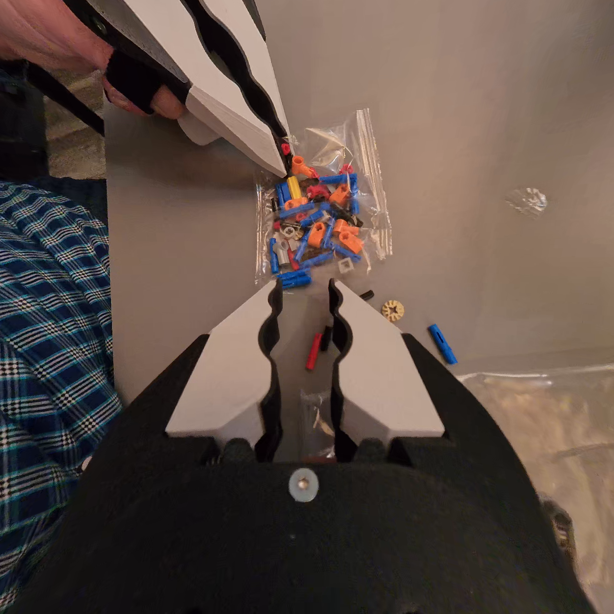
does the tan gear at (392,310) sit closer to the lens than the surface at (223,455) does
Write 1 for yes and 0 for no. 0
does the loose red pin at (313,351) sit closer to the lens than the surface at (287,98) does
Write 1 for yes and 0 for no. 1
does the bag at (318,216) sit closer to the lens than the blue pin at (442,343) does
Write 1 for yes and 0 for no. 0
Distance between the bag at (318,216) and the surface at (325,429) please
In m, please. 0.137m.
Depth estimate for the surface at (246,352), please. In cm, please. 8.5cm.
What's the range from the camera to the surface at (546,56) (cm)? 15.4cm.
